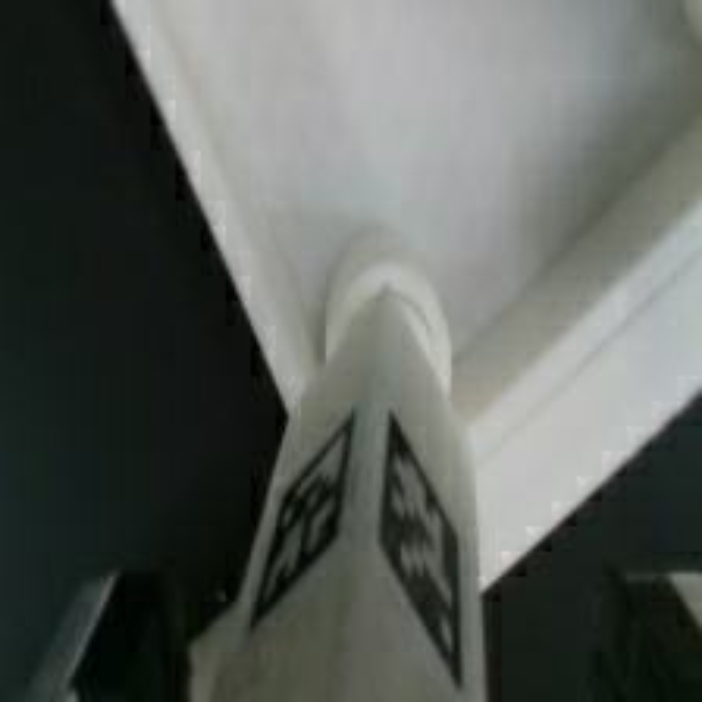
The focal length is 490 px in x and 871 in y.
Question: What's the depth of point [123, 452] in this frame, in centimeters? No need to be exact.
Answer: 16 centimeters

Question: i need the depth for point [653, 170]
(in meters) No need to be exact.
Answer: 0.14 meters

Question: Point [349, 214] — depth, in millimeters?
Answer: 145 millimeters

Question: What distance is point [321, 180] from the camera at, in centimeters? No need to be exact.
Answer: 14 centimeters

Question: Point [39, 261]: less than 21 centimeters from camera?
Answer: yep

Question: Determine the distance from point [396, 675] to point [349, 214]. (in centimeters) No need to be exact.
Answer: 9 centimeters

